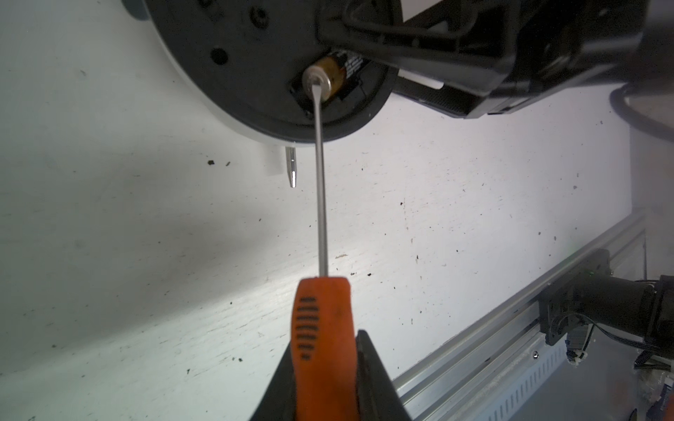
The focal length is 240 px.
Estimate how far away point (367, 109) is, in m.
0.121
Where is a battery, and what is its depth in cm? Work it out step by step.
Location: (340, 65)
Edge pixels: (319, 60), (343, 85)
Apparent span = √((343 − 319)² + (85 − 60)²) = 35 px
True span ≈ 1.5 cm
Distance = focal length × true span / apparent span = 240 × 1.5 / 35 = 10.3 cm
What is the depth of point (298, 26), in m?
0.103
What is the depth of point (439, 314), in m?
0.231
